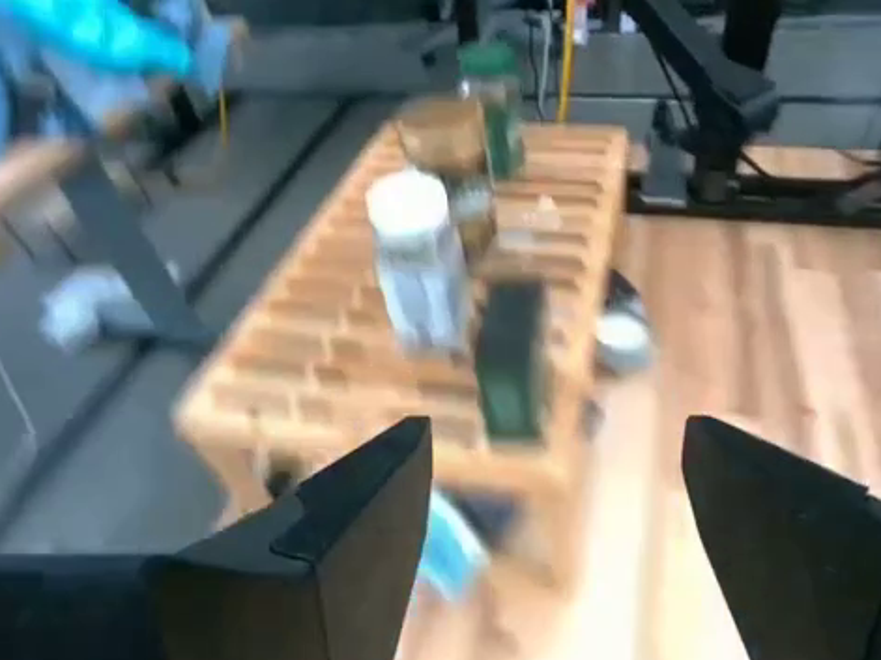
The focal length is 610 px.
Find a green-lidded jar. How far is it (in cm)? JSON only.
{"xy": [485, 58], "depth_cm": 48.1}
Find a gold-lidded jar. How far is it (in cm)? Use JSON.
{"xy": [440, 120], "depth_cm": 41.3}
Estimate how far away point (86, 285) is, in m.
1.85
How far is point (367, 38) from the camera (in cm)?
325.6
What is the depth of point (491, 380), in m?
0.31
